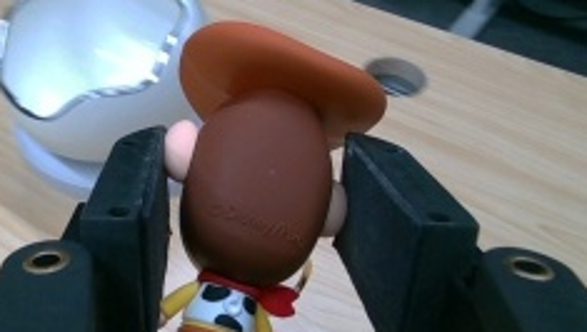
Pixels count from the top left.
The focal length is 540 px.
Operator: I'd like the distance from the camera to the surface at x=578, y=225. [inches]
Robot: 14.3 in
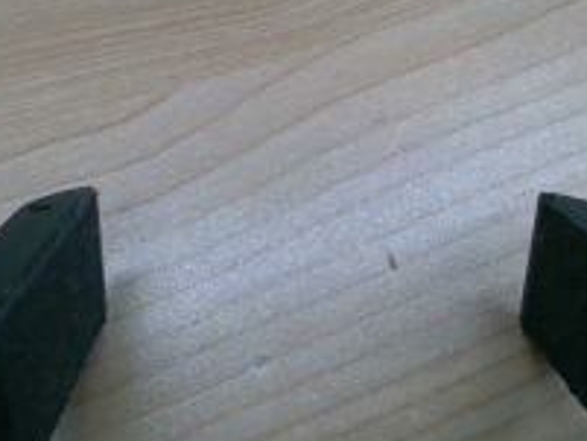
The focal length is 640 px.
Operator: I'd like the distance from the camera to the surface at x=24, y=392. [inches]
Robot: 2.5 in
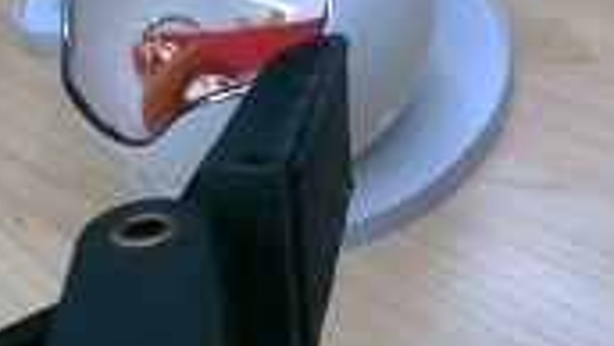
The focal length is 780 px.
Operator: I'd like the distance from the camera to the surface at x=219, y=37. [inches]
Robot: 12.3 in
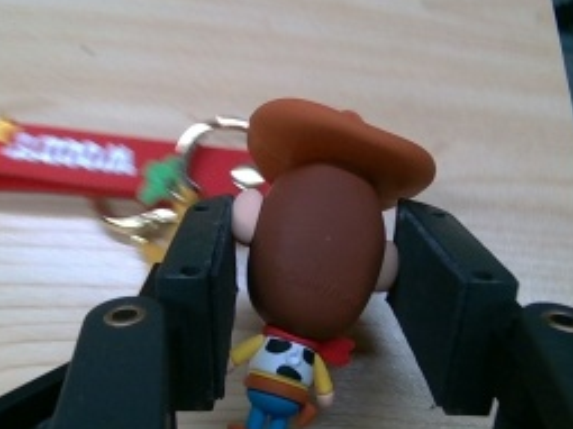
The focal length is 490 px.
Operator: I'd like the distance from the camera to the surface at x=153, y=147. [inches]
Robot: 5.1 in
